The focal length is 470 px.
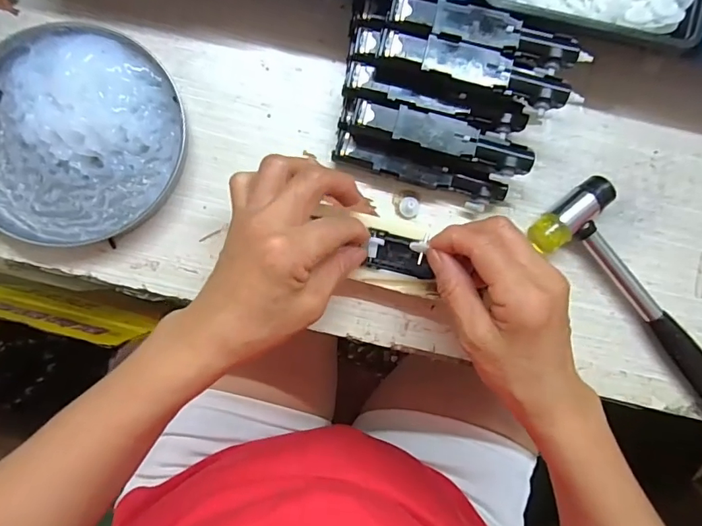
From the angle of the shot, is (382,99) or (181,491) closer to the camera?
(382,99)

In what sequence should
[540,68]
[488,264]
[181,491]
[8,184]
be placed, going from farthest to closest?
[181,491] > [8,184] > [540,68] > [488,264]

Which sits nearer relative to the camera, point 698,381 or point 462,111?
point 462,111

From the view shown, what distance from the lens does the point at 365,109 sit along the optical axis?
11.68 inches

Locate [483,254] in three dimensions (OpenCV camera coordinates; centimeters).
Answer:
(6.8, -0.4, 24.0)

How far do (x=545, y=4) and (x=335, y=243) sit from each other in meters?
0.211

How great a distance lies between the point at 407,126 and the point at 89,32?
225 millimetres

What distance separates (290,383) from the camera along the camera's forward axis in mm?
453

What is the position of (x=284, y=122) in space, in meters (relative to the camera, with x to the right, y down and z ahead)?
(-0.047, -0.100, 0.332)

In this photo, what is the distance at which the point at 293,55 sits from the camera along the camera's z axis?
13.27 inches

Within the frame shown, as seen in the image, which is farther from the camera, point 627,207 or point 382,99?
point 627,207

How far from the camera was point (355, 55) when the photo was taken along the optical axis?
11.90 inches

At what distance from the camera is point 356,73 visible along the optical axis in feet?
0.976

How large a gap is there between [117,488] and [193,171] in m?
0.199

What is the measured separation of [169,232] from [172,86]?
0.330ft

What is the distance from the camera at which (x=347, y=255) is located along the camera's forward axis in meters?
0.285

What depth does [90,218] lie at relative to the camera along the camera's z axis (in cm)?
32.4

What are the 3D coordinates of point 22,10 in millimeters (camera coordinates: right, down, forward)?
(-229, -177, 329)

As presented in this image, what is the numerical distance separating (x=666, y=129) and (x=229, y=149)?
319 mm

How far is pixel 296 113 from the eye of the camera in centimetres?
33.2

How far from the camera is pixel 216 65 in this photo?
13.12 inches

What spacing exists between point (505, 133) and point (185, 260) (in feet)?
0.753

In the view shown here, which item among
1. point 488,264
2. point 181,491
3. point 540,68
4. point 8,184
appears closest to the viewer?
point 488,264
